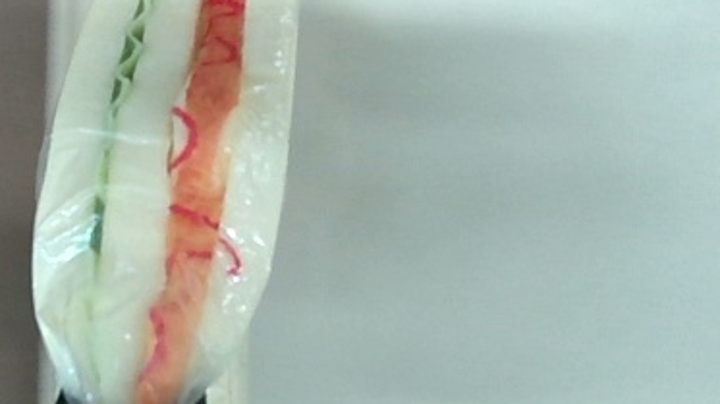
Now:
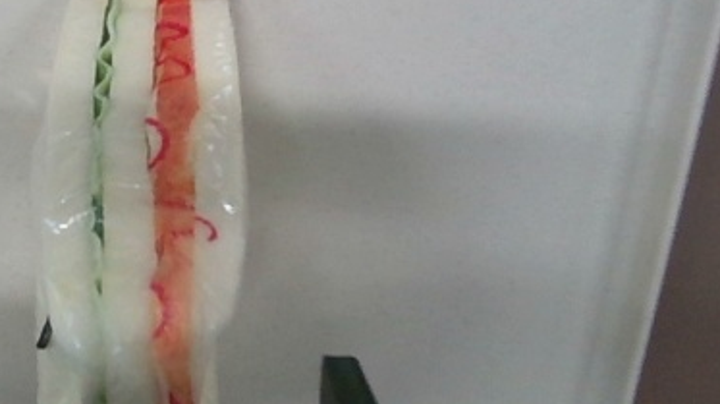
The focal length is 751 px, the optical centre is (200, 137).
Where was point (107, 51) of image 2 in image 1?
moved
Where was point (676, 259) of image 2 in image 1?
out of view
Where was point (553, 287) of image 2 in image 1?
out of view
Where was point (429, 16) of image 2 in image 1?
out of view
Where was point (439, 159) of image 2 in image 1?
out of view
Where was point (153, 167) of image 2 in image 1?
moved
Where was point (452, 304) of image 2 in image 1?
out of view
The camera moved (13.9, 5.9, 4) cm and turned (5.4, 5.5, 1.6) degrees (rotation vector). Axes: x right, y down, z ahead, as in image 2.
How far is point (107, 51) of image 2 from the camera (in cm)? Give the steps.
In image 1: it moved, so can't triangulate
Depth by eye ≈ 20.0 cm
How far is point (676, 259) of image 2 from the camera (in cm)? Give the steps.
In image 1: out of view, so can't triangulate
Depth by eye ≈ 26.0 cm
